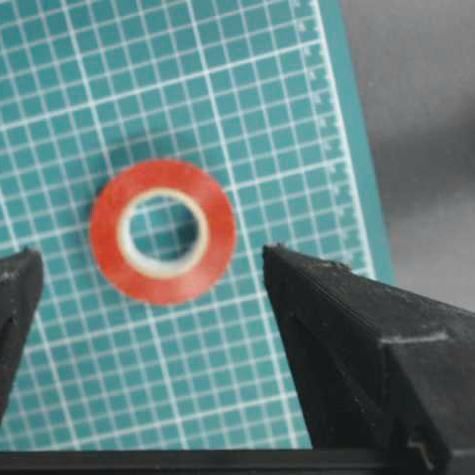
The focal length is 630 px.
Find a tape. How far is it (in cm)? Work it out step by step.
Position in the image: (153, 281)
Endpoints: (90, 232), (235, 232)
Apparent size = 235 - 90 = 145 px
Real size ≈ 6.1 cm
Depth = focal length · real size / apparent size = 630 · 6.1 / 145 = 26.5 cm
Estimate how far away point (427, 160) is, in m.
0.279
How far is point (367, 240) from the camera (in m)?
0.285
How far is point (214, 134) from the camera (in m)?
0.279
